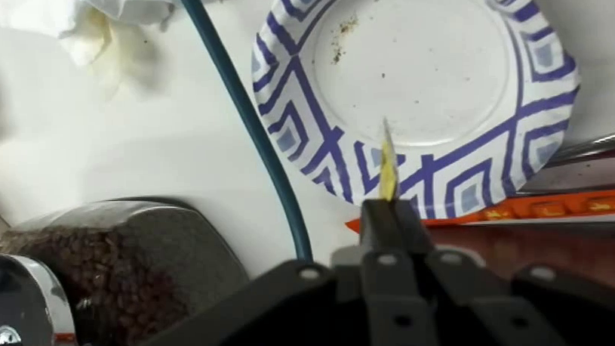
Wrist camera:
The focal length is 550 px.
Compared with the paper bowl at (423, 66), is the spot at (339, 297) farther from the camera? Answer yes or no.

no

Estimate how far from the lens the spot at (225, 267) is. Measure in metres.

roughly 0.433 metres

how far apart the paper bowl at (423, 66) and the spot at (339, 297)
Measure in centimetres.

roughly 19.2 centimetres

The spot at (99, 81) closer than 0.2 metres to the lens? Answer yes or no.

no

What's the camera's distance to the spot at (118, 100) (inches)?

roughly 14.8 inches

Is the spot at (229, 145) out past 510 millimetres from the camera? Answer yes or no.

no

